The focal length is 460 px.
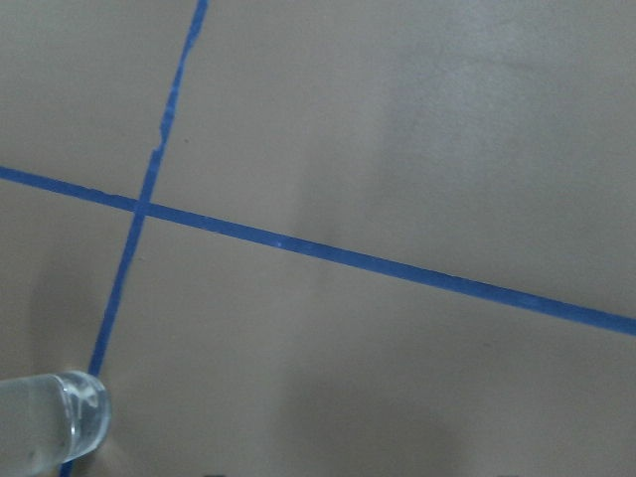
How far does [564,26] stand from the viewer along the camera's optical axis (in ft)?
1.01

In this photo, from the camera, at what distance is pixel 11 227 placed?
0.37 m

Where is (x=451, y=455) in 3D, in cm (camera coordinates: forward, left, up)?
(28.5, -8.2, -13.6)

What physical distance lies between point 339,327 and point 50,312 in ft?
0.74

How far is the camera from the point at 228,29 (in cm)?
35.8

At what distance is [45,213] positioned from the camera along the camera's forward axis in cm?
36.8

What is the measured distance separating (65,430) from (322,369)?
0.17 metres

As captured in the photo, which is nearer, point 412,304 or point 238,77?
point 412,304

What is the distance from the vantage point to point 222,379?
12.63 inches

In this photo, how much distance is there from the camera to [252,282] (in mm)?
326

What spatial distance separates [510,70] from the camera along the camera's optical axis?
1.019 feet

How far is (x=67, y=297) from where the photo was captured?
354 mm

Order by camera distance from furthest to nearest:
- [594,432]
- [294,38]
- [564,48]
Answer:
[294,38]
[564,48]
[594,432]

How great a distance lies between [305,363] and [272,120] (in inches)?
6.92

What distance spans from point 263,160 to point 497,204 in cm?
16.5

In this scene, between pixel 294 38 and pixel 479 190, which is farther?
pixel 294 38

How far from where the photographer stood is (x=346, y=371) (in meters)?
0.30

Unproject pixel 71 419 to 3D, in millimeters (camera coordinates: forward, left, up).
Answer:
(302, 163, -121)

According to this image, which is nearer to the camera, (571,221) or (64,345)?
(571,221)

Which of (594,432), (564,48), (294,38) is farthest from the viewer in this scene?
(294,38)

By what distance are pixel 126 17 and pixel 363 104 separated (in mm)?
215

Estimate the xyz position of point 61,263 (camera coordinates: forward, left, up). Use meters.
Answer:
(0.359, 0.202, -0.021)

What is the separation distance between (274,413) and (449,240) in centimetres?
16.5
